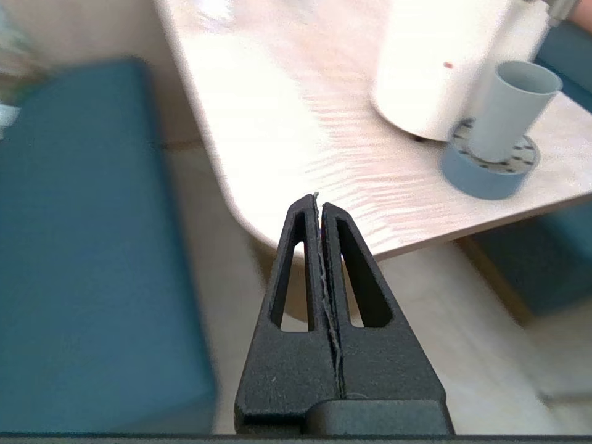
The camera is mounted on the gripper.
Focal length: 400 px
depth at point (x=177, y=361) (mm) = 669
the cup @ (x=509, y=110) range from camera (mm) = 458
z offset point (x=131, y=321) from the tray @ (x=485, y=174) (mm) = 173
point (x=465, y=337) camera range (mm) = 1196
